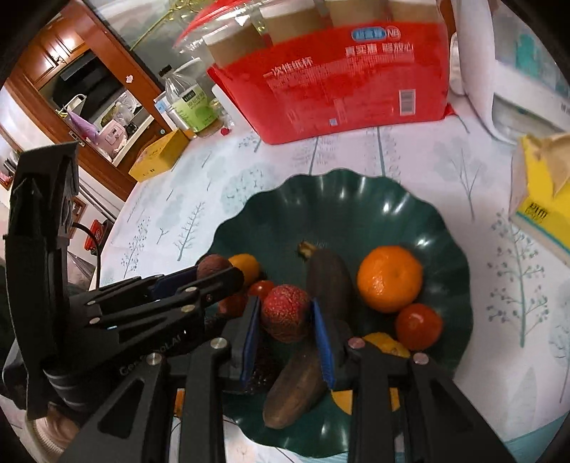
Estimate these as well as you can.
Q: Estimate, in the real 3D scene, the distance from point (163,175) to point (243,217). No need to be exact.
A: approximately 348 millimeters
Q: How far does point (367,344) lie from the point of view of this shot? No need to be exact.
A: approximately 75 millimeters
Q: How far does point (266,231) lie from the point of view of this shot? No need to be exact.
A: approximately 215 millimeters
Q: Looking at this photo, what's the depth of point (424,156)? No need to be exact.
A: approximately 193 millimeters
Q: Estimate the camera's range to point (410,294). No need to be exact.
A: approximately 119 millimeters
